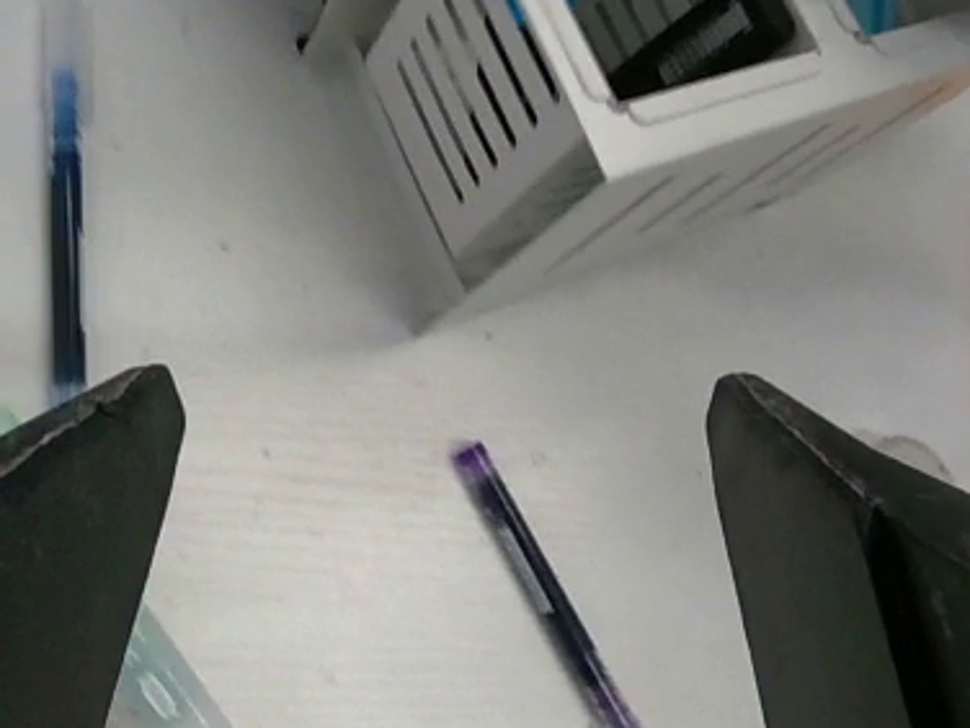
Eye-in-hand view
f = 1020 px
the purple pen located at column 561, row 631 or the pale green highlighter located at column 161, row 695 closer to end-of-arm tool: the pale green highlighter
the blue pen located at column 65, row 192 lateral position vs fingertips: left by 4.8 inches
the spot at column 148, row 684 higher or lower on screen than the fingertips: lower
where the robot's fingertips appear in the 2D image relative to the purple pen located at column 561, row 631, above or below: above
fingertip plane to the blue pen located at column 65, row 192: 5.2 inches
